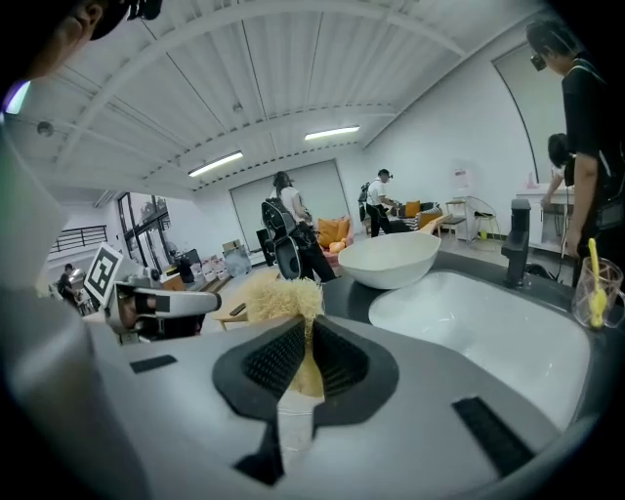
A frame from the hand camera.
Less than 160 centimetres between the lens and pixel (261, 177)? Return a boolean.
False

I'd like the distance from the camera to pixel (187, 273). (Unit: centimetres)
316.8 centimetres.

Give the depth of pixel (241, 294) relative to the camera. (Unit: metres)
1.431 metres.

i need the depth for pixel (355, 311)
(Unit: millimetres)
327 millimetres.

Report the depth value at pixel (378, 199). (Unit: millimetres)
2585 millimetres.

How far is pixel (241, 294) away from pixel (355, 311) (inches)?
56.7 inches.

